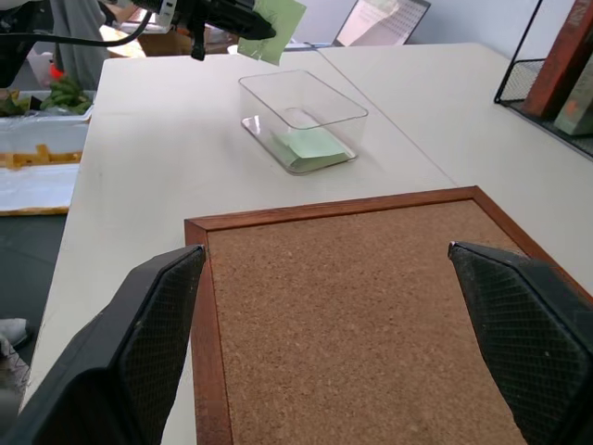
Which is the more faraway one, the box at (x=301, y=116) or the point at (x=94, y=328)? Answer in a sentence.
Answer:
Of the box at (x=301, y=116) and the point at (x=94, y=328), the one sitting further away is the box at (x=301, y=116).
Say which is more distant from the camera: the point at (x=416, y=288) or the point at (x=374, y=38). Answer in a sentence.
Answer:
When the point at (x=416, y=288) and the point at (x=374, y=38) are compared by camera distance, the farther is the point at (x=374, y=38).
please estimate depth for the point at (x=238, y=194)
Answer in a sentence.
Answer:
From the lens, the point at (x=238, y=194) is about 37 centimetres away.
